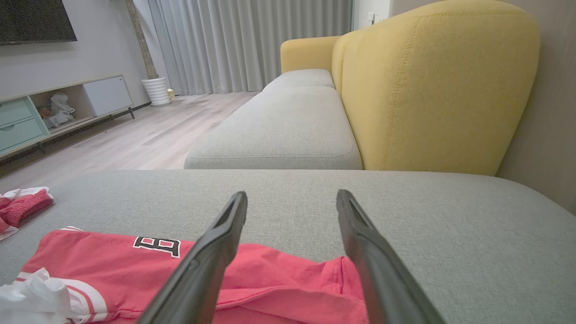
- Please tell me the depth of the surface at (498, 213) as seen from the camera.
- 32.1 centimetres
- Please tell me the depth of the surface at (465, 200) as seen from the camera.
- 35.3 centimetres
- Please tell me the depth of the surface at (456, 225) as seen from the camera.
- 30.2 centimetres
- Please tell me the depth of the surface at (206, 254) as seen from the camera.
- 7.3 centimetres
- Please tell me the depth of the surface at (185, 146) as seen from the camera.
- 171.6 centimetres
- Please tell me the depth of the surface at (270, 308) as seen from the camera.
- 20.5 centimetres
